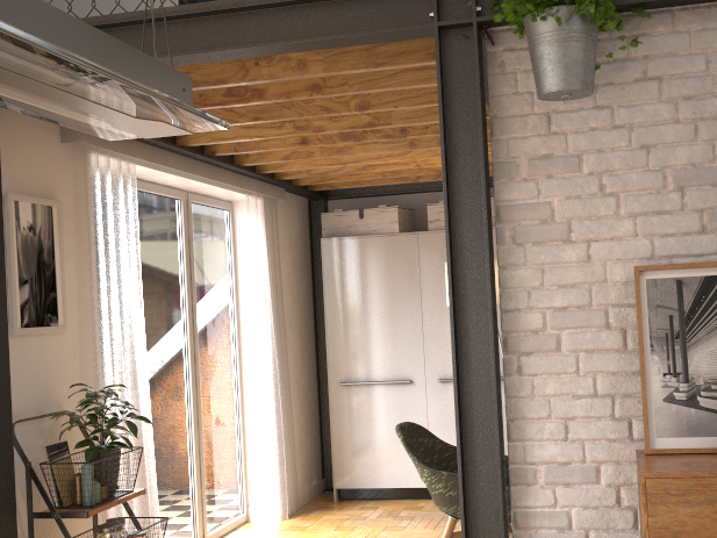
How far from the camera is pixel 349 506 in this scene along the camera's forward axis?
298 inches

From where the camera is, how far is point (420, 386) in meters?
7.63

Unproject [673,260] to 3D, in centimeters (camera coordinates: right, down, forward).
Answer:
(99, -3, 324)

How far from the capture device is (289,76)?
13.4 feet

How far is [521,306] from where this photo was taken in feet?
11.0

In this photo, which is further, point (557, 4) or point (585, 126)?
point (585, 126)

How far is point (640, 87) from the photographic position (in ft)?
10.7

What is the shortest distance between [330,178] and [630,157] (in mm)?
4364

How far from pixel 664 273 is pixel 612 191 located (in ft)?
1.02

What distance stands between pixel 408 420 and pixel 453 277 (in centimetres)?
443

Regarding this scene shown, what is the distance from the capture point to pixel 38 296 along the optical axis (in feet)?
14.2

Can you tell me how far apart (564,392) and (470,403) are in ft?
1.00

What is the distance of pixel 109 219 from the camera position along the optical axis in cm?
494

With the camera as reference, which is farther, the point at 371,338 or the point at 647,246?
the point at 371,338

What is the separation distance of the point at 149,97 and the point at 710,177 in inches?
81.1

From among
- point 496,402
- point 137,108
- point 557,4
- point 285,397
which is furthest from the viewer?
point 285,397

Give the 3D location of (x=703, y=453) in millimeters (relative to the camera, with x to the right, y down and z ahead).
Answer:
(1034, 553, 3064)

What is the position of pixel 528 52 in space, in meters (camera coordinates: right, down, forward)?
(0.55, -0.70, 3.36)

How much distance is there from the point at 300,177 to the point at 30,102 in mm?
5396

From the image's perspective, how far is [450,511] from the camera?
5172 mm

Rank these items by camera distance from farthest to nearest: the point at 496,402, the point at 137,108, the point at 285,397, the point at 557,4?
the point at 285,397, the point at 496,402, the point at 557,4, the point at 137,108

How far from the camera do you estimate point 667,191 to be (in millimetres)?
3246

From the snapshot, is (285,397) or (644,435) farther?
(285,397)
